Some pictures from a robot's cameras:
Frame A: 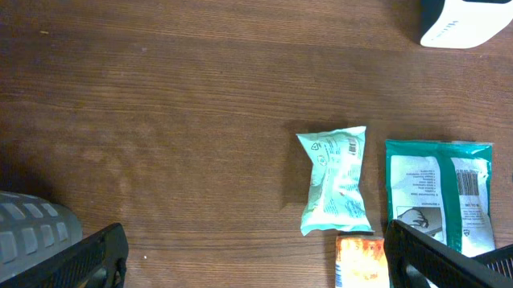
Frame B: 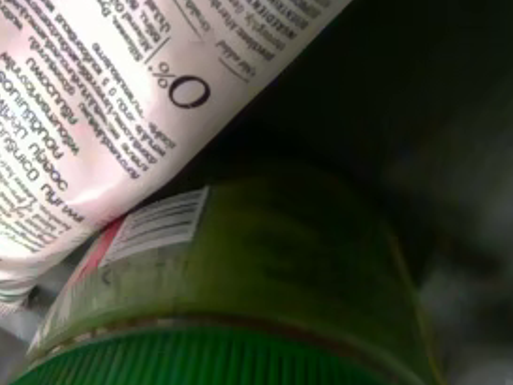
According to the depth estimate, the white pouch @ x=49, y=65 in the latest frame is 0.089 meters from the camera.
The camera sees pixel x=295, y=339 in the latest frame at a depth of 0.074 meters.
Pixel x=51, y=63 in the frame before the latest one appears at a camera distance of 0.328 meters.
